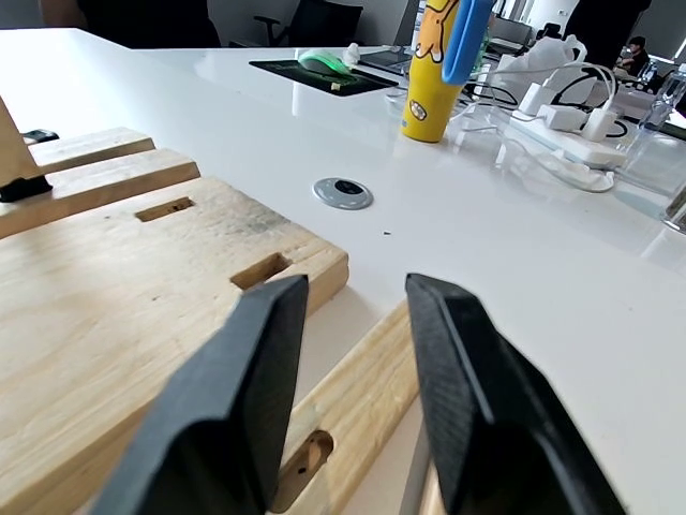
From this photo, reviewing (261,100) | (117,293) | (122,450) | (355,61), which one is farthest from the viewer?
(355,61)

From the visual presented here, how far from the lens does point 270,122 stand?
43.2 centimetres

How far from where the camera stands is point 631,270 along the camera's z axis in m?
0.297

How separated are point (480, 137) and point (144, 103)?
508mm

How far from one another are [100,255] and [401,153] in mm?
360

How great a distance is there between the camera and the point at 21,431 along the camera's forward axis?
0.103m

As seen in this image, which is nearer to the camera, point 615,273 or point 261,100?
point 615,273

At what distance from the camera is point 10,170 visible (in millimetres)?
185

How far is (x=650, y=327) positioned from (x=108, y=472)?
33.2 cm

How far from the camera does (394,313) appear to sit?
0.181 m

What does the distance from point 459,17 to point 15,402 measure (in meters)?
0.504

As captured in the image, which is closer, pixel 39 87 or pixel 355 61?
pixel 39 87

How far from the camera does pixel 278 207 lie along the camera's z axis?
0.275 metres

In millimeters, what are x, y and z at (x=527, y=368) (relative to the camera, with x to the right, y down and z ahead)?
(34, 18, 62)

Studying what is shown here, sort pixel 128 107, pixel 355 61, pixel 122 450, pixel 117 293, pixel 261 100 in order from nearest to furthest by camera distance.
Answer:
pixel 122 450 < pixel 117 293 < pixel 128 107 < pixel 261 100 < pixel 355 61

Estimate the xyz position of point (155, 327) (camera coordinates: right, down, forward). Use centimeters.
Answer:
(-8.3, 2.3, 14.1)

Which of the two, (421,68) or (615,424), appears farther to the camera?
(421,68)

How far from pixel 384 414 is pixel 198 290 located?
105 millimetres

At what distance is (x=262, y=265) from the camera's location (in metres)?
0.185

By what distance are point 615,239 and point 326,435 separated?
1.226 ft

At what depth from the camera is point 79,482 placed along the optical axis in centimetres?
10.5

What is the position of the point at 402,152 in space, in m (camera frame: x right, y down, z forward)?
(0.073, -0.162, 0.433)

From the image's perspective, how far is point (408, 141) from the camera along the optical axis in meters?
0.475
